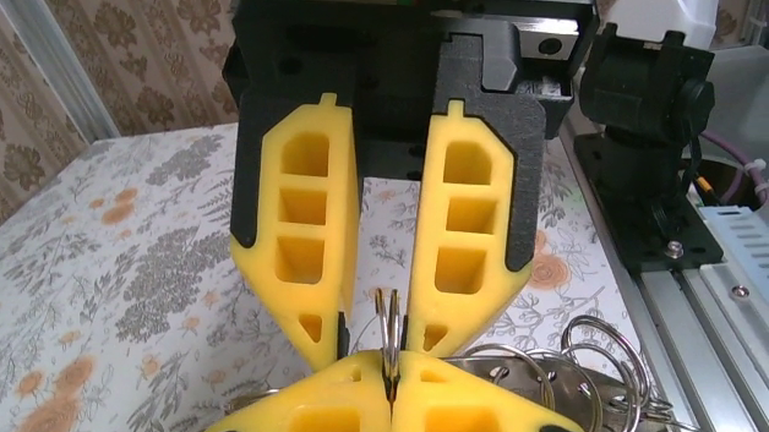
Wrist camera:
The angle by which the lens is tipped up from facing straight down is 52 deg.
